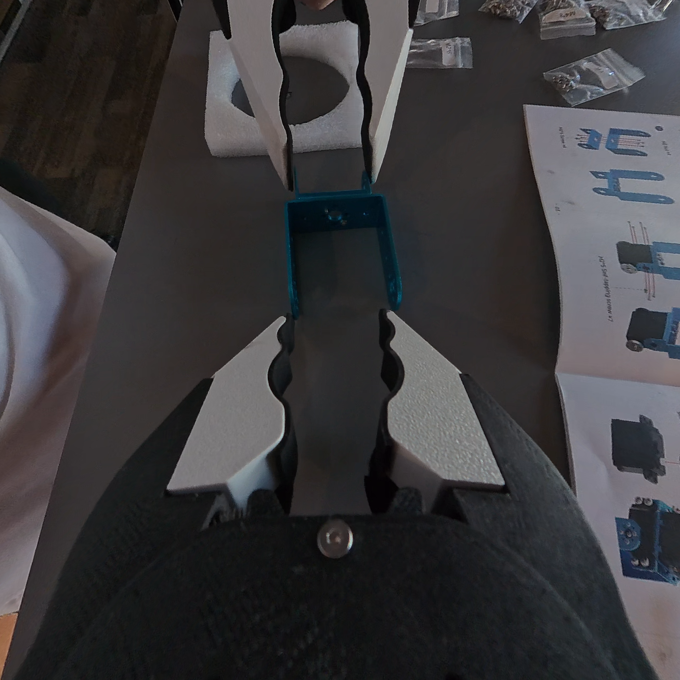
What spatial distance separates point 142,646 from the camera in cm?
3.9

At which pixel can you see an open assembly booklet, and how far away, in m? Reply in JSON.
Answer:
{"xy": [607, 257], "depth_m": 0.160}

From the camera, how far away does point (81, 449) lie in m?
0.139

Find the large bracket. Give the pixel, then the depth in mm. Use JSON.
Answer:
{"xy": [334, 217], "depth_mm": 168}

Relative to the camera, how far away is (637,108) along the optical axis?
21.3 centimetres

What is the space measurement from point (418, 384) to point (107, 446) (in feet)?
0.498

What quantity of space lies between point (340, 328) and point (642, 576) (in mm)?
172

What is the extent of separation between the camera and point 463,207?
0.606 ft

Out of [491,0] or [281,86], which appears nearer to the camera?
[281,86]

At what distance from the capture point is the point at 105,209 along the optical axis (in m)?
1.536

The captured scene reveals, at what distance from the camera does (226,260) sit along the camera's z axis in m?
0.173

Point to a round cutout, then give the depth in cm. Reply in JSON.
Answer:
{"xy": [316, 92], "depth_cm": 21.9}

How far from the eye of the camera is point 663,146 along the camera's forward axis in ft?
0.653

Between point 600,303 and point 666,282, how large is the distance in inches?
1.56

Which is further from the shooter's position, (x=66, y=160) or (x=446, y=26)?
(x=66, y=160)

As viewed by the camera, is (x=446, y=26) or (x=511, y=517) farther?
(x=446, y=26)

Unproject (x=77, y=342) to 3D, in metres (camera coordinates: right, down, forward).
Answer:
(-0.164, 0.002, 0.178)

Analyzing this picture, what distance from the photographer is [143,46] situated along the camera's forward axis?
6.406 ft

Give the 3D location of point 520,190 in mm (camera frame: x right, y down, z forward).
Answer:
(119, -99, 189)

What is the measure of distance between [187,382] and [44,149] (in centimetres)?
252.4
